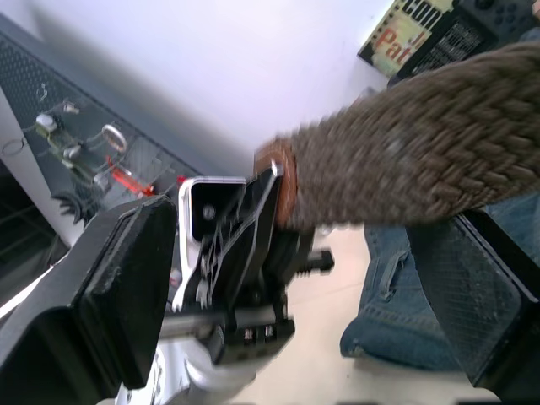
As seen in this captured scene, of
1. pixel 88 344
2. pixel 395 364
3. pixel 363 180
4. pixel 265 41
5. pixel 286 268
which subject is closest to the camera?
pixel 88 344

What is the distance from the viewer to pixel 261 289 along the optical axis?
168mm

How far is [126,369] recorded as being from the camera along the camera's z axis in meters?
0.065

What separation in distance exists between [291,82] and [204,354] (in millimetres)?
732

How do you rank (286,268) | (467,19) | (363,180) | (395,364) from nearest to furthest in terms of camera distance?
(363,180)
(286,268)
(395,364)
(467,19)

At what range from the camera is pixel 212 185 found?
0.707ft

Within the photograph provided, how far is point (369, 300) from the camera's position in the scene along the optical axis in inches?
15.00

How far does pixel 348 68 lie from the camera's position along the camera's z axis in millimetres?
729

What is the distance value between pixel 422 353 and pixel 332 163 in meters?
0.248

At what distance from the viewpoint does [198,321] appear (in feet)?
0.528

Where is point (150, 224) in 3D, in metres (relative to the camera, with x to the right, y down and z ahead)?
(-0.027, 0.006, 0.076)

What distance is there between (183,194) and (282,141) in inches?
4.46

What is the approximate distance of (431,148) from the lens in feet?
0.226

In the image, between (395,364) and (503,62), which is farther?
(395,364)

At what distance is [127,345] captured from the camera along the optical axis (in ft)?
0.206

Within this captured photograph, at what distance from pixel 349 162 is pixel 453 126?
0.025 metres

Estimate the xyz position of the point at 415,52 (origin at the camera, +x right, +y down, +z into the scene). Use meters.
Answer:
(0.272, -0.267, 0.602)

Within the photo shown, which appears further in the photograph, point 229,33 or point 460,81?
point 229,33

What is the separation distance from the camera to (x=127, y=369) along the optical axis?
6.5cm

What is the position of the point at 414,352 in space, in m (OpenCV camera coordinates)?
(0.124, 0.130, 0.275)

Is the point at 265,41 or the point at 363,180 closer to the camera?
the point at 363,180

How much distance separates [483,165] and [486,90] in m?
0.015

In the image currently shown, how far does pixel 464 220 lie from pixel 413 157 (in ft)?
0.056
